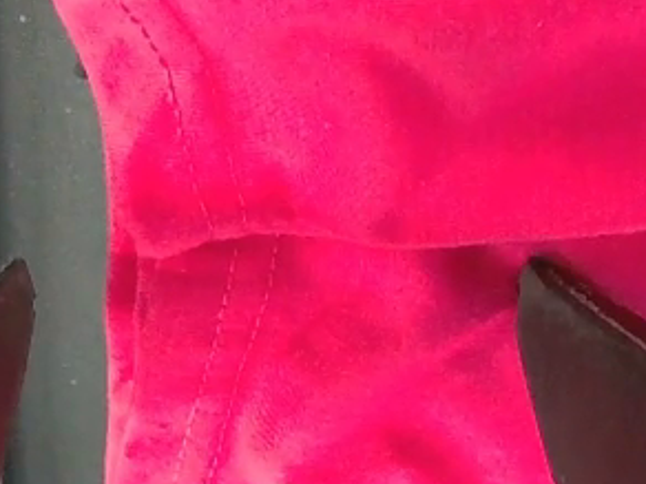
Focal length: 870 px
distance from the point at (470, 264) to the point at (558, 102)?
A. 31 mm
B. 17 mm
A. 31 mm

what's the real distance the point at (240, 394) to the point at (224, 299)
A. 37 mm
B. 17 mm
B. 17 mm

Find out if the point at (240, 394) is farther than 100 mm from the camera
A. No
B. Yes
B. Yes

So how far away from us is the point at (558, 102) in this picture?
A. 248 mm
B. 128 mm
B. 128 mm

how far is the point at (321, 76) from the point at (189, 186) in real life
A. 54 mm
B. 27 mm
B. 27 mm

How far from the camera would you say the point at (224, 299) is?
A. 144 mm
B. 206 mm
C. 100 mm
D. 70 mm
A. 144 mm

